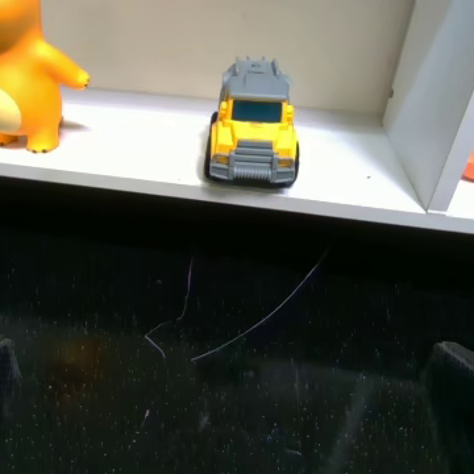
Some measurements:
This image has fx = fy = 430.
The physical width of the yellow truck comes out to 0.05 metres.
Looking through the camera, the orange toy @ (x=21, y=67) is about 0.30 metres away.
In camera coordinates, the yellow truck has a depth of 0.27 metres.
